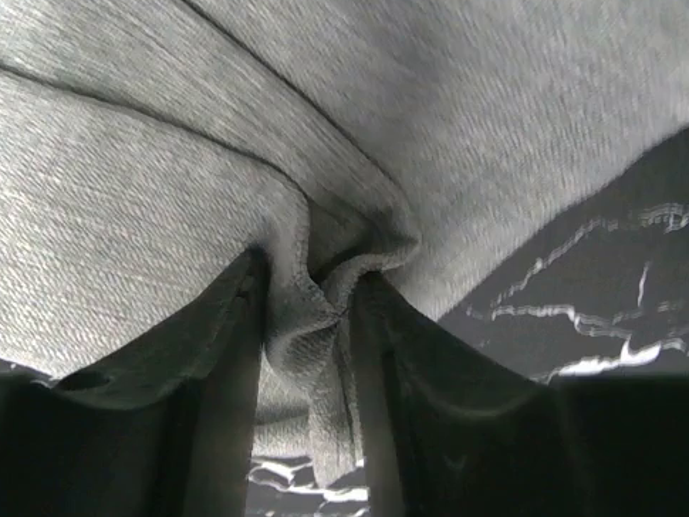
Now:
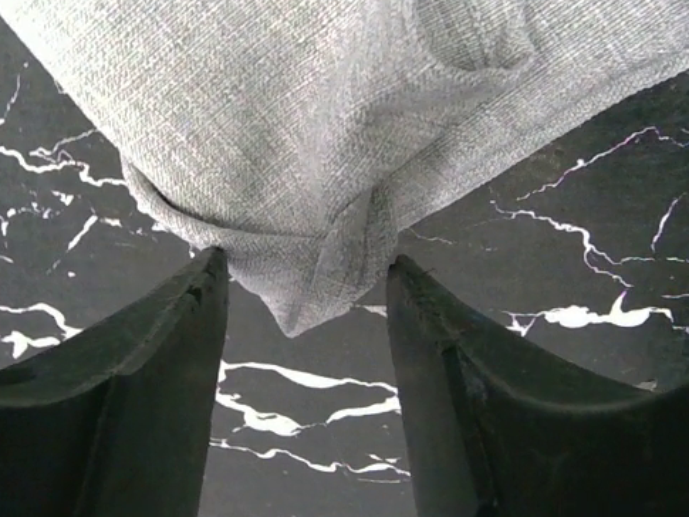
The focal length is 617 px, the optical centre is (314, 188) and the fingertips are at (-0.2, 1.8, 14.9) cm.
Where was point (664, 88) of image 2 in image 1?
[592, 198]
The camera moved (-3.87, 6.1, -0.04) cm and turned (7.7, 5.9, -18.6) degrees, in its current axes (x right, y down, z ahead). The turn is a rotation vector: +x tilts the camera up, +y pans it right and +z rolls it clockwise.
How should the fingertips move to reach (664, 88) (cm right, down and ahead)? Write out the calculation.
Match in image 1: (592, 198)
Lens distortion: small
Corrected for the turn = (592, 198) rotated by (-7.7, -5.9, 18.6) degrees = (494, 355)
Shift in y = 355 - 88 = 267 px
Pixels from centre = 355 - 188 = 167 px
Depth = (focal length * move down - pixels from centre * move ahead) / shift = (617 * 6.1 - 167 * (-0.04)) / 267 = (3763.7 - (-6.68)) / 267 = 3770.38 / 267 = 14.1 cm
Right of the camera = (x - centre x) * depth / focal length = (664 - 314) * 14.1 / 617 = 8.0 cm
Down from the camera = (y - centre y) * depth / focal length = (88 - 188) * 14.1 / 617 = -2.3 cm
From the fingertips = (right, down, depth) - fingertips = (8.0, -2.3, 14.1) - (-0.2, 1.8, 14.9) = (8.2, -4.1, -0.8) cm
Between the fingers? no
